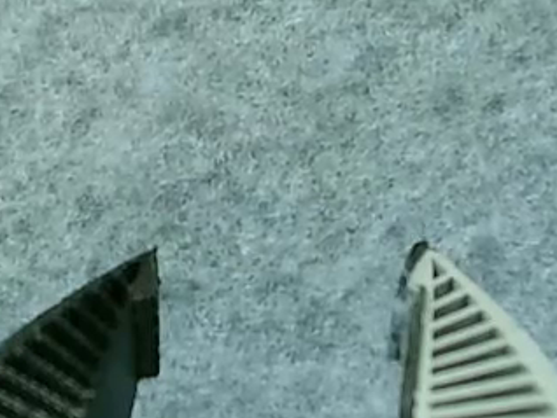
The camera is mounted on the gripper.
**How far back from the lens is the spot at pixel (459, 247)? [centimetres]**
I'd estimate 17.0 centimetres.

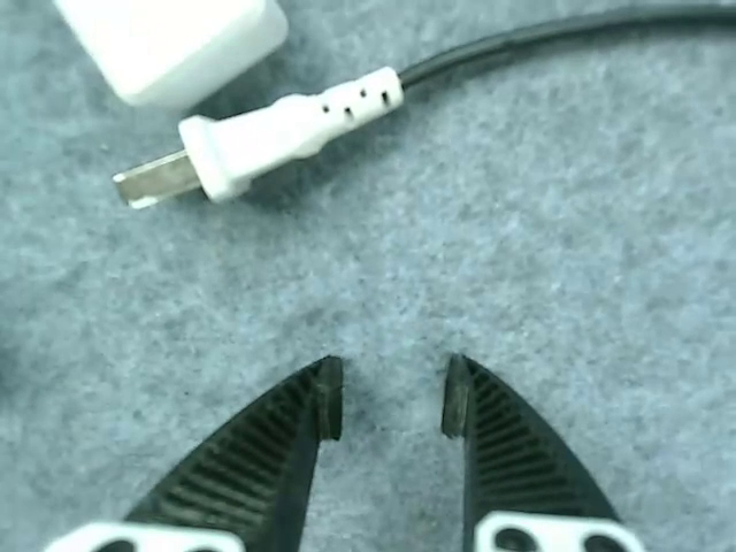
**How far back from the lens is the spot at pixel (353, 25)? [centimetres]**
I'd estimate 10.0 centimetres.

